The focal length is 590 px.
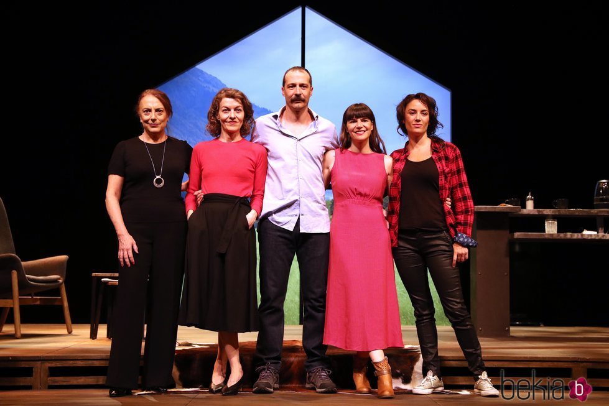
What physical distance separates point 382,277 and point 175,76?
4.21 meters

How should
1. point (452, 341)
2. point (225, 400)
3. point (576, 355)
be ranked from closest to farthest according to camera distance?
point (225, 400), point (576, 355), point (452, 341)

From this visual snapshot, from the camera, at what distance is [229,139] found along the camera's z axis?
312 cm

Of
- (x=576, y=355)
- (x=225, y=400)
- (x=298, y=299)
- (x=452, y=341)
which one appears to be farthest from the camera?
(x=298, y=299)

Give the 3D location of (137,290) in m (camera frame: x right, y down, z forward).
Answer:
(-0.84, 0.44, 2.99)

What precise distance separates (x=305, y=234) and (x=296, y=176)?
31cm

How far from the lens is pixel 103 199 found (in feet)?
20.0

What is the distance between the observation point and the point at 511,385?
3.27m

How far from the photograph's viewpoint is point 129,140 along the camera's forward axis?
10.2 ft

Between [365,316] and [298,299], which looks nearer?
[365,316]

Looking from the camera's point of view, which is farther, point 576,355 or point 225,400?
point 576,355

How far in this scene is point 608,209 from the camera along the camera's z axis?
4.67 m

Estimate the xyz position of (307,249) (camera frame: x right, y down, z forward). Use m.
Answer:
(0.02, 0.24, 3.12)

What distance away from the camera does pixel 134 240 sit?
2992mm

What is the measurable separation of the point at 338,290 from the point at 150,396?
1.07 metres

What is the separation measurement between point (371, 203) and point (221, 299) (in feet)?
3.04

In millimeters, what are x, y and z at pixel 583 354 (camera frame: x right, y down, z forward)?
(1649, 896, 3486)

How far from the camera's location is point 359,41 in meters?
6.65

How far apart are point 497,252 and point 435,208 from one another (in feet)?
5.78

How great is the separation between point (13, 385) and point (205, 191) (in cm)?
153

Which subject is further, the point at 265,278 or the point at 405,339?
the point at 405,339

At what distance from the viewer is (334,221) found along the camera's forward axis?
3.14 meters

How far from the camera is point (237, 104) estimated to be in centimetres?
308
